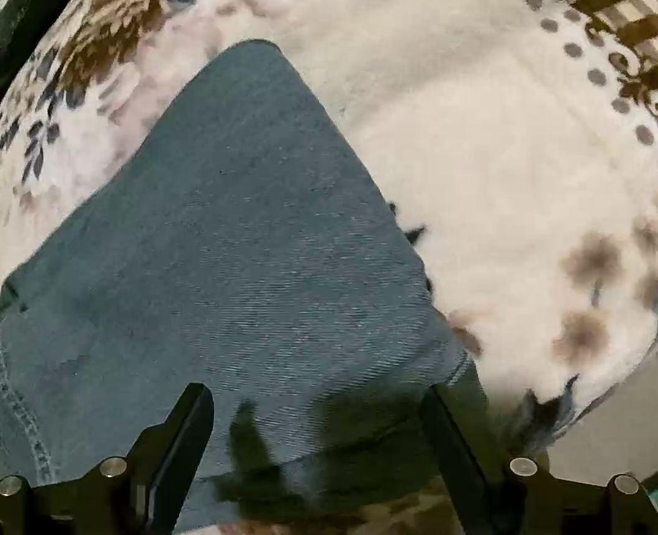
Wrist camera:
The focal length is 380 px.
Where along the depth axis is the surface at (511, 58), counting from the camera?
around 21.2 cm
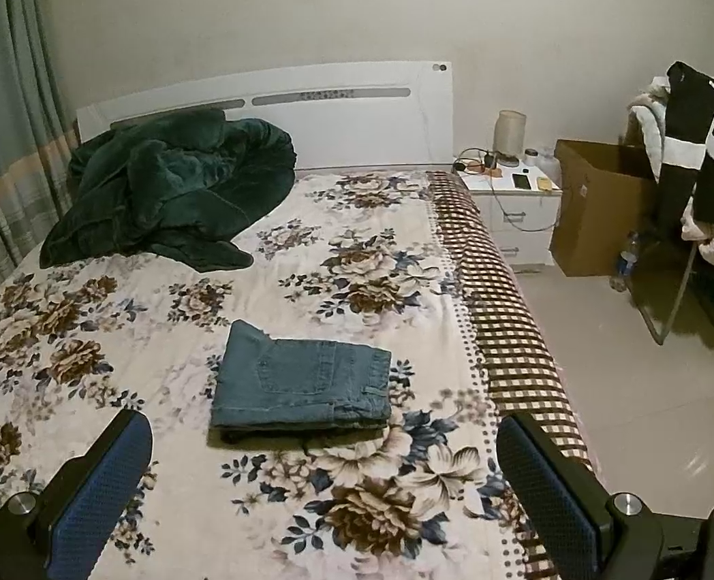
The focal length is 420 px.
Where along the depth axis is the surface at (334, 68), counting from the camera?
around 154.0 cm
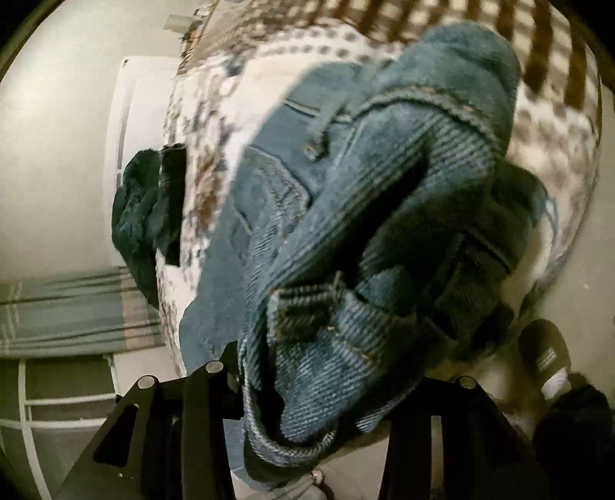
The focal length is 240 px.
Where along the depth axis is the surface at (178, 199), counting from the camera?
around 67.1 cm
